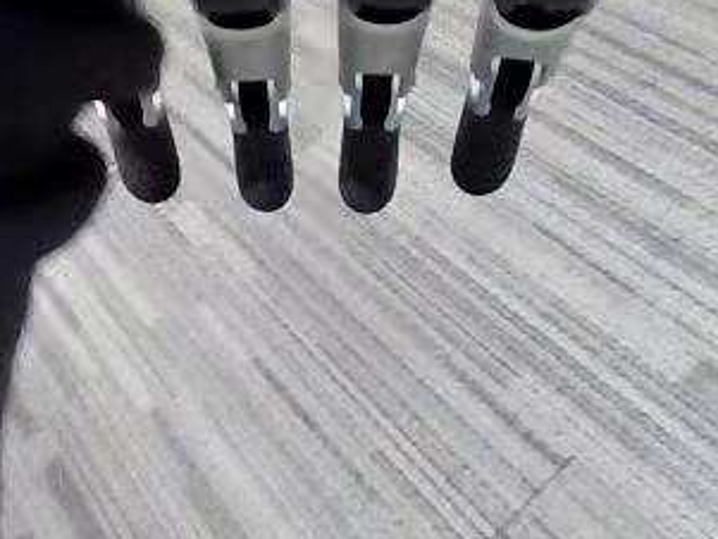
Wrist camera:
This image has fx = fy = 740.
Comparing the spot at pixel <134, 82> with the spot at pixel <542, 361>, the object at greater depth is the spot at pixel <542, 361>.
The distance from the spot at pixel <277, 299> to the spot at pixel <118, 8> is 657 mm.
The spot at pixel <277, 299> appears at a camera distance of 719 mm.
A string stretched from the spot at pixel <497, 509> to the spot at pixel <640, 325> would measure 174 mm.
